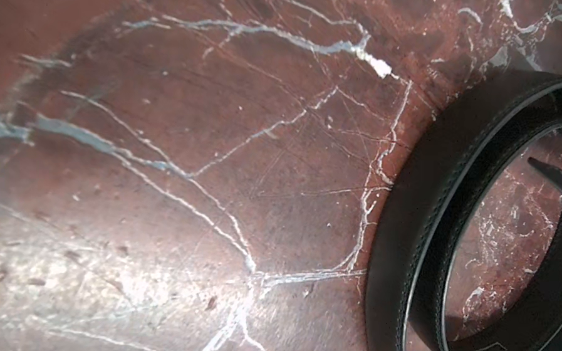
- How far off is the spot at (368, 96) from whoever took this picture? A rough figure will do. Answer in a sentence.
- From where the picture was taken, the spot at (368, 96) is about 187 mm away.
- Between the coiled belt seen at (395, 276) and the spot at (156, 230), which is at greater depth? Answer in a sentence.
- Given the coiled belt seen at (395, 276) and the spot at (156, 230), the farther one from the lens is the coiled belt seen at (395, 276).
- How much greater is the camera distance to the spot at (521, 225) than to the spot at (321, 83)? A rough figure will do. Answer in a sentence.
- Along the optical axis, the spot at (521, 225) is offset behind the spot at (321, 83) by 88 mm.
